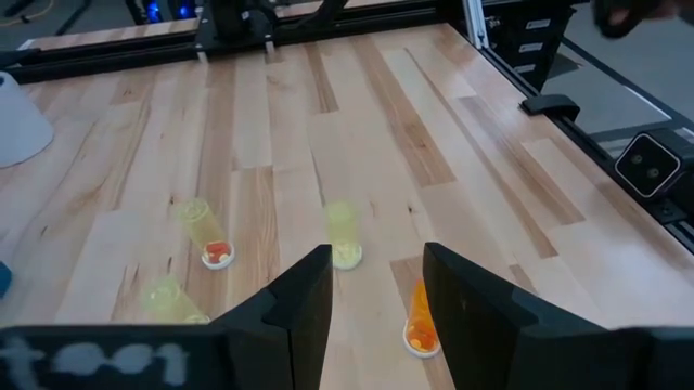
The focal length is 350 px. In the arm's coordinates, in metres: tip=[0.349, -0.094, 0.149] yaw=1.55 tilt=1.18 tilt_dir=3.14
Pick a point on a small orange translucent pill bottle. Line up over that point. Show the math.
Small orange translucent pill bottle: pixel (208, 237)
Going straight down, the gripper lands: below the picture
Gap right in the picture ≈ -0.125 m
Gap up in the picture ≈ 0.113 m
Picture right, in the arm's axes = (cos(yaw), sin(yaw)) = (cos(1.55), sin(1.55)) = (0.021, 1.000)
Picture up, in the arm's axes = (-sin(yaw), cos(yaw)) = (-1.000, 0.021)
Move = gap right × picture right + gap up × picture up = -0.125 × (0.021, 1.000) + 0.113 × (-1.000, 0.021) = (-0.116, -0.123) m
New position = tip + move = (0.349, -0.094) + (-0.116, -0.123) = (0.233, -0.217) m
Distance to move = √((-0.116)² + (-0.123)²) = 0.169 m
Already lined up (within 0.02 m)? 0.169 ≥ 0.02, so no
